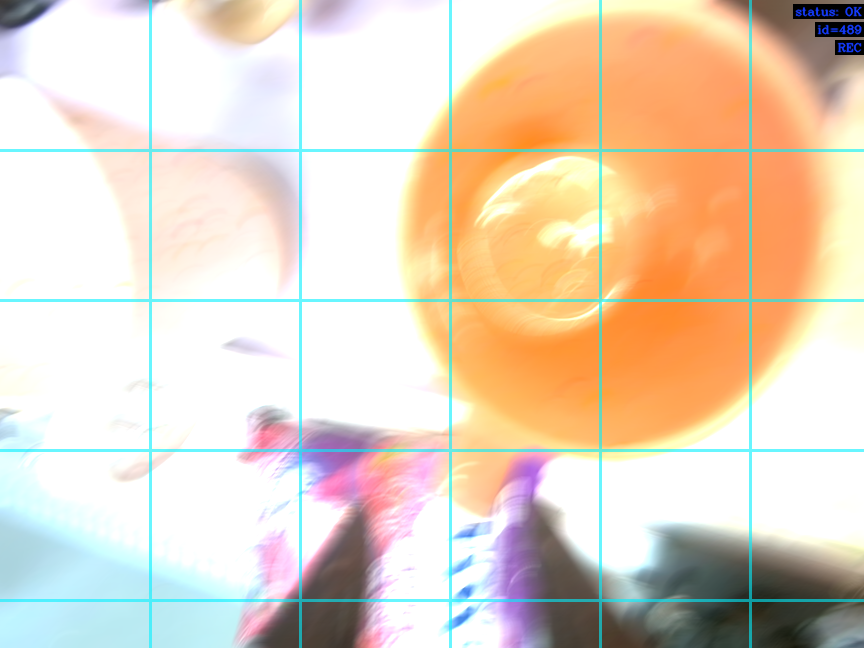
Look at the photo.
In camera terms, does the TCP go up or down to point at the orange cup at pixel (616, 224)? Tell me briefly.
Up.

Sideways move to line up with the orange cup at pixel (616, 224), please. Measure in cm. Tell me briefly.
Roughly 6.7 centimetres to the right.

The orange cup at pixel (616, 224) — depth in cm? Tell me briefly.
Roughly 14.3 centimetres.

